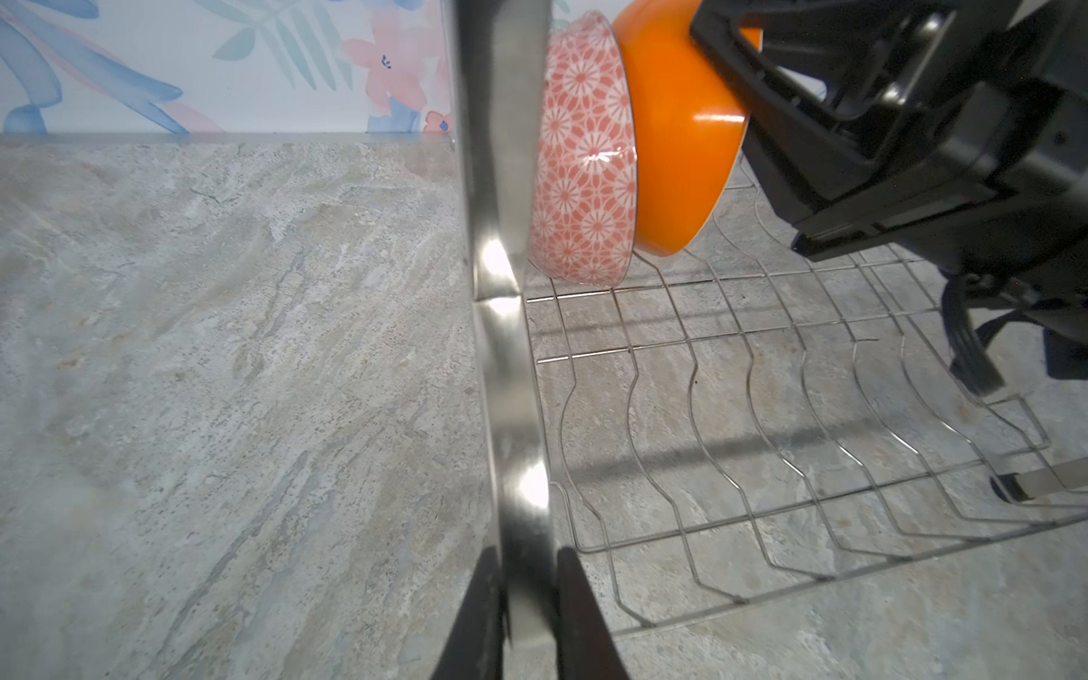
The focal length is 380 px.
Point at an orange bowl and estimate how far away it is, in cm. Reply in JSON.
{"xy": [689, 114], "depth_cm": 14.3}
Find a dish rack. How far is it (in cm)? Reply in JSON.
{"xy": [776, 454], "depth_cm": 23.8}
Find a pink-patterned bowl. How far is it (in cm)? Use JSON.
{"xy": [587, 173], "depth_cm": 15.0}
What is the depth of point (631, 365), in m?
0.259
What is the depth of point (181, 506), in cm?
19.7
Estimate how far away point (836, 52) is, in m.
0.143
